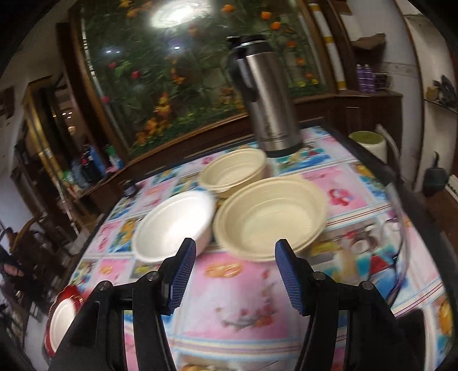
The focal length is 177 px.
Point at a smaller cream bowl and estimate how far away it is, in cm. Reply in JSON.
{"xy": [233, 172], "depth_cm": 40.7}
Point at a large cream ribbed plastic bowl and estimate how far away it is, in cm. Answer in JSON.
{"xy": [270, 220], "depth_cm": 26.2}
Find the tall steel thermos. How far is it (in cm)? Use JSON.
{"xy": [266, 94], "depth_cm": 33.3}
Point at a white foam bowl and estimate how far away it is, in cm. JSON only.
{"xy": [175, 225], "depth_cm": 30.4}
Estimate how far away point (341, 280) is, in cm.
15.0
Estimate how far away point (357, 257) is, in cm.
16.1
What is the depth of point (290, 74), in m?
0.997
